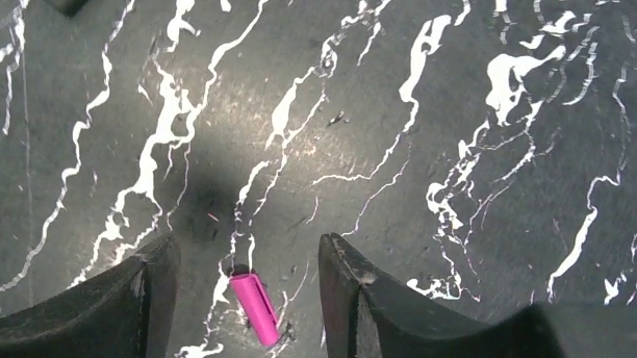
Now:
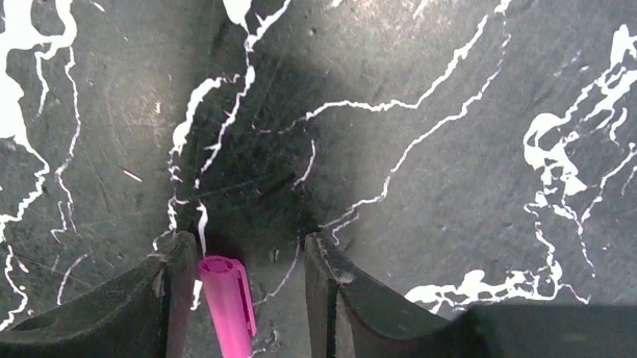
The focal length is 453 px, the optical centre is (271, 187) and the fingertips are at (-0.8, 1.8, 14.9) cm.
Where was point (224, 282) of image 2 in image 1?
[249, 289]
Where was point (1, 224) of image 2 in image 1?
[122, 250]
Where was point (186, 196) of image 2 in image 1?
[243, 230]
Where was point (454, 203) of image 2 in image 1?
[395, 234]
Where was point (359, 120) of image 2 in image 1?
[341, 185]
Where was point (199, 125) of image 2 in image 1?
[254, 187]
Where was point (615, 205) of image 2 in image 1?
[480, 235]
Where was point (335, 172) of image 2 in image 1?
[329, 215]
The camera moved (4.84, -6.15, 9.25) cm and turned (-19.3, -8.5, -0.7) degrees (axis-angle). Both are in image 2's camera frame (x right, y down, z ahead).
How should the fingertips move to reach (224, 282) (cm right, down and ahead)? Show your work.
In image 1: (249, 289)
Lens distortion: small
Without the rotation = (249, 289) rotated by (19.3, 8.5, 0.7) degrees = (317, 134)
Shift in y = 134 - 282 = -148 px
Pixels from centre = 134 - 187 = -53 px
Depth = (focal length * move down - pixels from centre * move ahead) / shift = (453 * (-6.15) - (-53) * 9.25) / (-148) = (-2785.95 - (-490.25)) / (-148) = -2295.7 / (-148) = 15.5 cm
Right of the camera = (x - centre x) * depth / focal length = (224 - 271) * 15.5 / 453 = -1.6 cm
Down from the camera = (y - centre y) * depth / focal length = (282 - 187) * 15.5 / 453 = 3.3 cm
From the fingertips = (right, down, depth) - fingertips = (-1.6, 3.3, 15.5) - (-0.8, 1.8, 14.9) = (-0.8, 1.5, 0.6) cm
Between the fingers? maybe
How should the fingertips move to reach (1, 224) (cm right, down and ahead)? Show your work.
In image 1: (122, 250)
Lens distortion: small
Without the rotation = (122, 250) rotated by (19.3, 8.5, 0.7) degrees = (193, 95)
Shift in x = 193 - 1 = 192 px
Pixels from centre = 193 - 271 = -78 px
Depth = (focal length * move right - pixels from centre * move ahead) / shift = (453 * 4.84 - (-78) * 9.25) / 192 = (2192.52 - (-721.5)) / 192 = 2914.02 / 192 = 15.2 cm
Right of the camera = (x - centre x) * depth / focal length = (1 - 271) * 15.2 / 453 = -9.1 cm
Down from the camera = (y - centre y) * depth / focal length = (224 - 187) * 15.2 / 453 = 1.2 cm
From the fingertips = (right, down, depth) - fingertips = (-9.1, 1.2, 15.2) - (-0.8, 1.8, 14.9) = (-8.3, -0.6, 0.3) cm
Between the fingers? no
